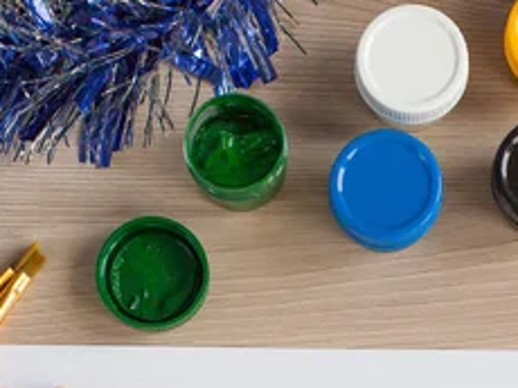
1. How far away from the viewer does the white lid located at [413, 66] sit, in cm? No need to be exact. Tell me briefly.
Approximately 59 cm.
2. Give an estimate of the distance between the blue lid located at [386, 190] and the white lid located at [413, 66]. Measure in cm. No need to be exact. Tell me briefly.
Roughly 4 cm.
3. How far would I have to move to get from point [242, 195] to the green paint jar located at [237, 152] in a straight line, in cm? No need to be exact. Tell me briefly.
About 2 cm, straight-line.
